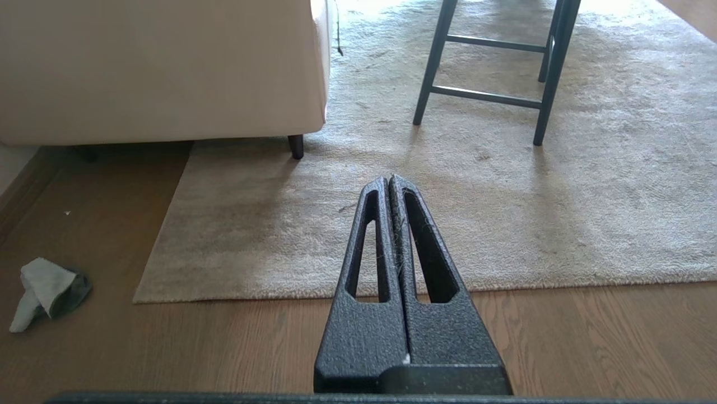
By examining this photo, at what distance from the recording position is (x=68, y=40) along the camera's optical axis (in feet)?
2.373

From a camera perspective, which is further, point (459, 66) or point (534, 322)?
point (459, 66)

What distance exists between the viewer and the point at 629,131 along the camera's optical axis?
1106 mm

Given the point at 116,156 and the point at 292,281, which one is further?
the point at 116,156

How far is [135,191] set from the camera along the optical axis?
1.020 meters

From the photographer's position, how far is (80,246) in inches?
35.70

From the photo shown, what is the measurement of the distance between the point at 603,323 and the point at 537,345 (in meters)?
0.157

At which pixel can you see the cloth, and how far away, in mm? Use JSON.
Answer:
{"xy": [47, 289], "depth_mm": 774}

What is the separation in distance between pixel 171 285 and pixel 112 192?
40.4 centimetres

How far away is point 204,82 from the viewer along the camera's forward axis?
0.806 metres

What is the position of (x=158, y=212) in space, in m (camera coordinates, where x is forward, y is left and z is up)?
(0.966, 0.542, -0.018)

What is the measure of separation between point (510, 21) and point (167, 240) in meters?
1.625

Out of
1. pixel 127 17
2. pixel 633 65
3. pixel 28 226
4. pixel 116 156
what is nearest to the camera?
pixel 127 17

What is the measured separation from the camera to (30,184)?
0.997 m

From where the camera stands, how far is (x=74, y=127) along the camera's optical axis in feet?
2.910

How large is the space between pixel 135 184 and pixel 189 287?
421mm

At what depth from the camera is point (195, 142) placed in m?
1.133

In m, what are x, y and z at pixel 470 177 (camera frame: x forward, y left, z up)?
(1.005, -0.312, 0.080)
